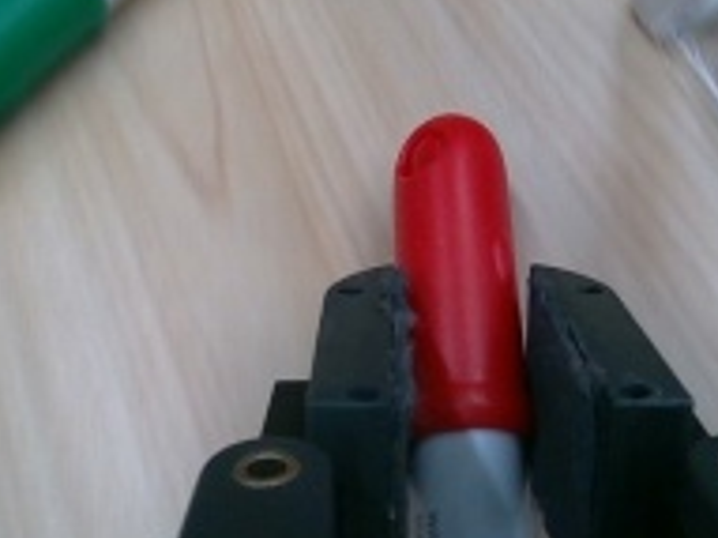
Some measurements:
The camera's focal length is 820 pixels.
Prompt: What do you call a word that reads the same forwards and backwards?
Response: A word that reads the same in both directions is called a palindrome.

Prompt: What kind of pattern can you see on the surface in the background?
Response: It has a light wood-grain pattern with soft, streaky lines.

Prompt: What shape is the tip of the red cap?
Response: Rounded, like a dome

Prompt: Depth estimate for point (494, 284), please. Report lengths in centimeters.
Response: 9.3cm

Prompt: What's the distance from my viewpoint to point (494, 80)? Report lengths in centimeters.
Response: 13.6cm

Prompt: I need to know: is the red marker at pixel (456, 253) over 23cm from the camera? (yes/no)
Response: no

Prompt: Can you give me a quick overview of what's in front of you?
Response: A marker with a red cap and a grey body sits between my two black gripper jaws, above a pale wooden surface. Part of a green object is in the top left corner, and something shiny and clear or silvery is at the top right edge.

